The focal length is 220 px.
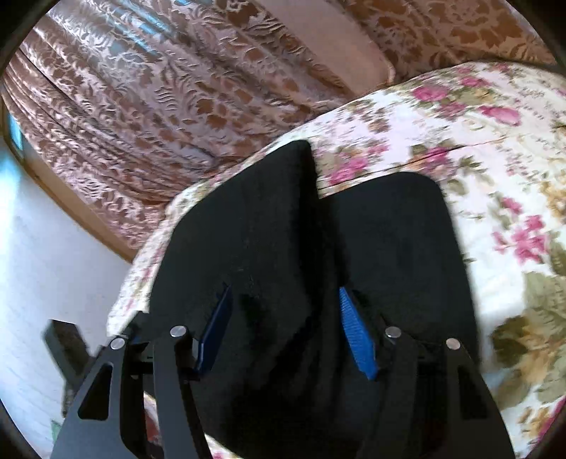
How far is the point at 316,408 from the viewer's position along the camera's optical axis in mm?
99

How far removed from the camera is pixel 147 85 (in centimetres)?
35.6

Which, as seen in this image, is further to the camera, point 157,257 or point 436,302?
point 157,257

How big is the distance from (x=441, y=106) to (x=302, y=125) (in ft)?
0.988

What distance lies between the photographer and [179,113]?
1.432 ft

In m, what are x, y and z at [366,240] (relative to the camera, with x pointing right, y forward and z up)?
(0.064, 0.157, -0.003)

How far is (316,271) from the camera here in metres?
0.156

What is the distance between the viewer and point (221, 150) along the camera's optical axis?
548 mm

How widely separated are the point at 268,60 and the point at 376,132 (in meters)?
0.262

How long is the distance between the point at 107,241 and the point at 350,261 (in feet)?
6.363

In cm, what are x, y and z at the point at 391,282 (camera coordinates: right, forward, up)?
(7.3, 13.0, -3.1)

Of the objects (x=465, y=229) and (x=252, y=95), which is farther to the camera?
(x=252, y=95)

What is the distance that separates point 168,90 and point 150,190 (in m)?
0.423

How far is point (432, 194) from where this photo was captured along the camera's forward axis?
0.140 metres

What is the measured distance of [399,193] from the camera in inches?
6.22

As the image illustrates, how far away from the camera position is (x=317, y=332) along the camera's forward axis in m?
0.131
